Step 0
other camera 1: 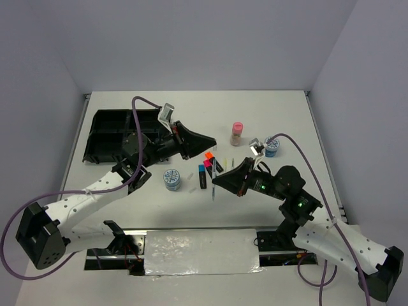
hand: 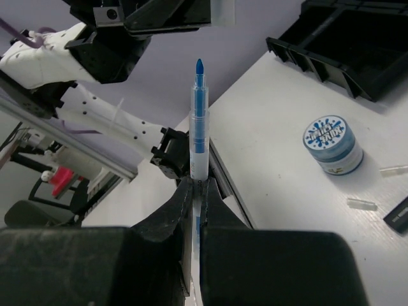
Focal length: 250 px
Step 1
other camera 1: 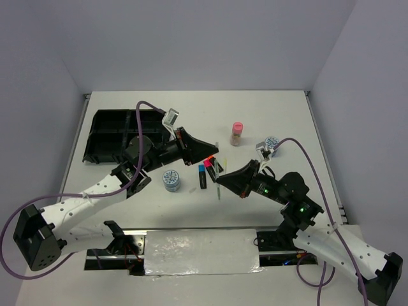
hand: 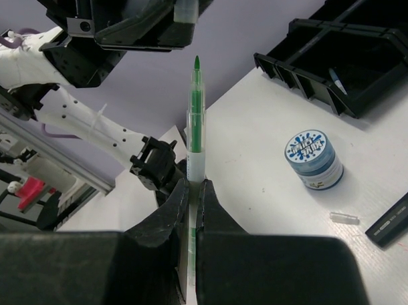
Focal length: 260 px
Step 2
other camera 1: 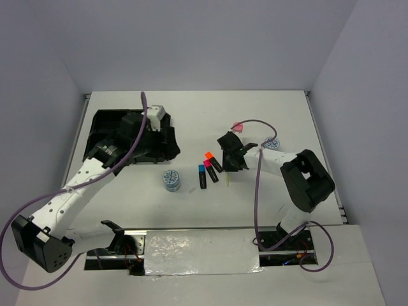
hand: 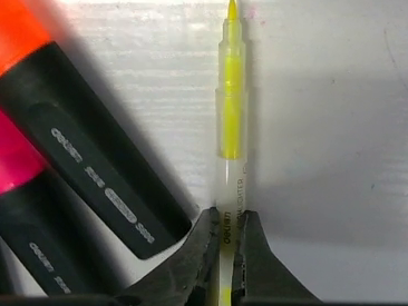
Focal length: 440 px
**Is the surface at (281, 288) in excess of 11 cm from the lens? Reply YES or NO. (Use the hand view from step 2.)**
NO

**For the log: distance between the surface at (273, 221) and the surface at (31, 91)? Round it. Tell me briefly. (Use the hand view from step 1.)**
About 45 cm apart.

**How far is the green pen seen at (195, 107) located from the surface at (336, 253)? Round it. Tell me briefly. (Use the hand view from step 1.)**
Straight line: 10 cm.

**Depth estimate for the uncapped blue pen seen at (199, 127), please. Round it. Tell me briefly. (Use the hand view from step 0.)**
12 cm.

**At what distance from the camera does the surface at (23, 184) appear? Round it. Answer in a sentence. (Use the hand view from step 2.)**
That's 15 cm.

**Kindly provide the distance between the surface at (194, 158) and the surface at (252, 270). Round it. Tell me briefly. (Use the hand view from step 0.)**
Looks like 10 cm.

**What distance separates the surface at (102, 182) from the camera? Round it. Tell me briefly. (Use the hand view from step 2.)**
About 14 cm from the camera.

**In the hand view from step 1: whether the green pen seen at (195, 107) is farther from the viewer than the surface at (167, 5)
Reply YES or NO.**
YES

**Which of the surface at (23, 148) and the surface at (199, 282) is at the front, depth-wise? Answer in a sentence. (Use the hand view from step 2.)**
Pretty sure it's the surface at (199, 282).

